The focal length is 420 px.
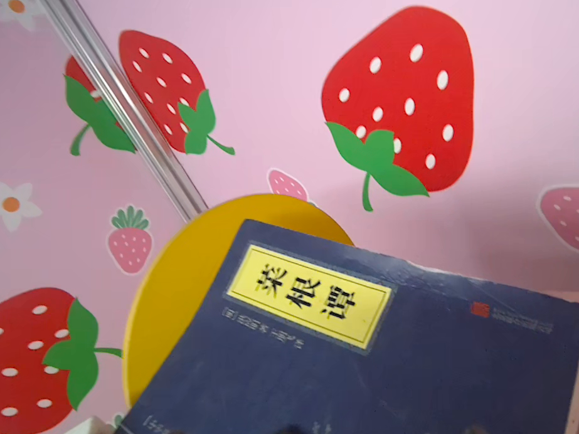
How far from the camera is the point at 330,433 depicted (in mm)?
166

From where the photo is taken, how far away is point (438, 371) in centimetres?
16.0

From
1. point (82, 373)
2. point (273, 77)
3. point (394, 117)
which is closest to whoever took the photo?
point (394, 117)

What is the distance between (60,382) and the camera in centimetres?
59.0

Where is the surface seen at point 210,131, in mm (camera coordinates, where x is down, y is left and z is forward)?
(-116, 111, 619)

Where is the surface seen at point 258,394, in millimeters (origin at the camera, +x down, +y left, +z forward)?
(74, 13, 191)

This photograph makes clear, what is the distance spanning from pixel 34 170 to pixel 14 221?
70 mm

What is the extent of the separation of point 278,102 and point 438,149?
0.201m

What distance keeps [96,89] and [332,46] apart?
0.422 meters

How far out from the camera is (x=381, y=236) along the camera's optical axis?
0.515m

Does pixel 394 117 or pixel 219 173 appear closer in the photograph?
pixel 394 117

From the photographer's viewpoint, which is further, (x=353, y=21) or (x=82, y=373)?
(x=82, y=373)

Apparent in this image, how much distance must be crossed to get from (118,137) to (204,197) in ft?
0.510

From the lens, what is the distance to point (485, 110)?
357 millimetres

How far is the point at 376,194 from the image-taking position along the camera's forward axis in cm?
48.7

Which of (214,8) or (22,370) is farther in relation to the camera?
(22,370)

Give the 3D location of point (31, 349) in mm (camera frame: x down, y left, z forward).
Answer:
(160, 330, 577)

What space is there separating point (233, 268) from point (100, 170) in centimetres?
50.0

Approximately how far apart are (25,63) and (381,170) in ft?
1.702

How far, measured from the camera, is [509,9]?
0.307 m

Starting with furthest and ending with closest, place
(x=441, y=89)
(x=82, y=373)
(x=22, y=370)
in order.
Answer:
1. (x=82, y=373)
2. (x=22, y=370)
3. (x=441, y=89)

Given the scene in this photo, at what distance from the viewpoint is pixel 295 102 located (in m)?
0.493

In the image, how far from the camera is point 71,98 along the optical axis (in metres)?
0.652
